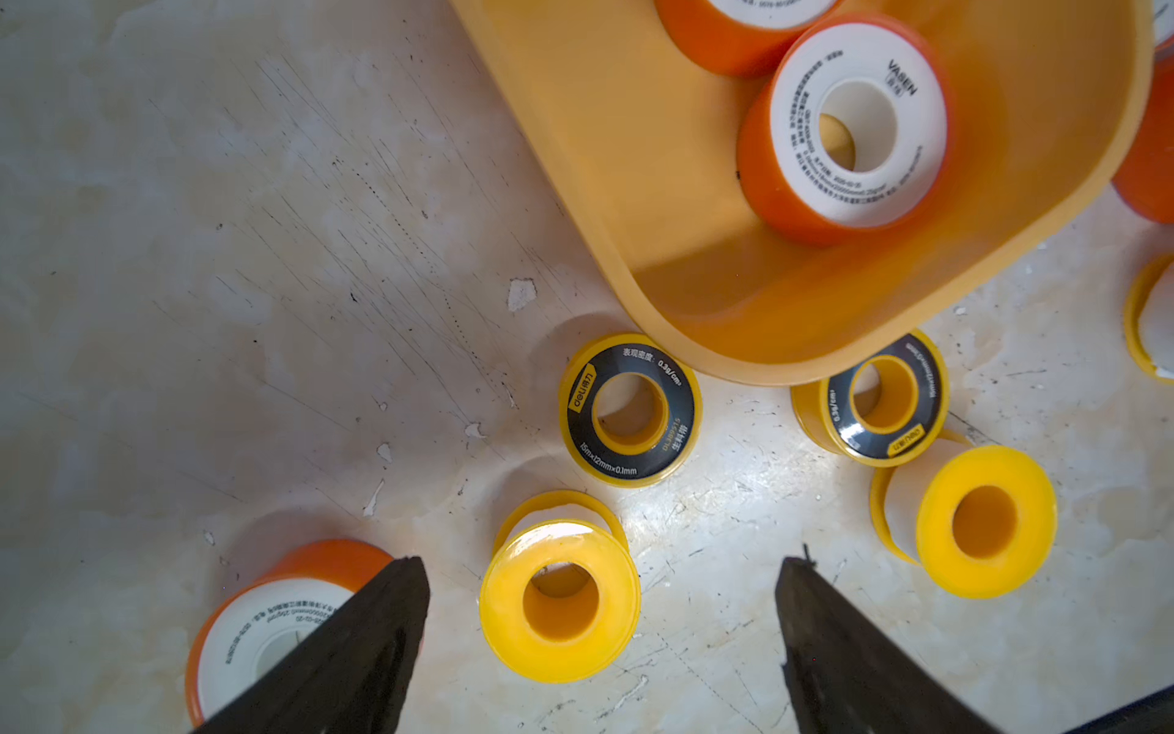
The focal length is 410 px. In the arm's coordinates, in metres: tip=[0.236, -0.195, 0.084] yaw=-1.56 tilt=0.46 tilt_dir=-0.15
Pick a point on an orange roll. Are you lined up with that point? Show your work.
Orange roll: pixel (273, 624)
Going straight down, the gripper lands at: (577, 481)
Offset right in the image: about -0.104 m
Offset up in the image: about -0.035 m
Image right, in the arm's axes = (cos(yaw), sin(yaw)) = (cos(-1.56), sin(-1.56)) = (0.011, -1.000)
Image up, in the arm's axes = (-sin(yaw), cos(yaw)) = (1.000, 0.011)
Move = offset right * image right + offset up * image up = -0.104 * (0.011, -1.000) + (-0.035) * (1.000, 0.011) = (-0.036, 0.104) m
Target = tip + move = (0.236, -0.195) + (-0.036, 0.104) = (0.200, -0.091) m
Length of the move = sqrt((-0.036)^2 + 0.104^2) = 0.110 m
Lined up (within 0.02 m)? 0.110 >= 0.02, so no
